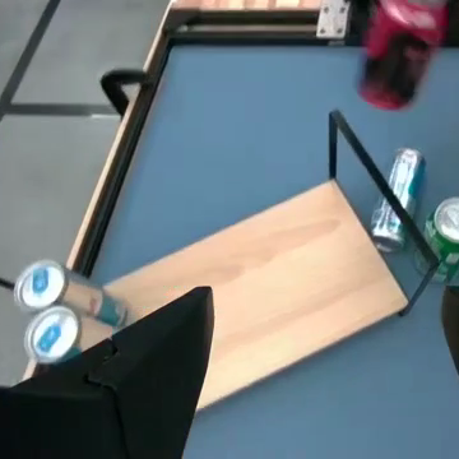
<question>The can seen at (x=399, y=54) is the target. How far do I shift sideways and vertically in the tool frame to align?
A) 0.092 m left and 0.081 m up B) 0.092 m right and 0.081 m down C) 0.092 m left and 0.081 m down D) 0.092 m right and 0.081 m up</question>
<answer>D</answer>
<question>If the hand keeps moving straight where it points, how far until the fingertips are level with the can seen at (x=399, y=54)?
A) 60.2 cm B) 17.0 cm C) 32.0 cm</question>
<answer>C</answer>
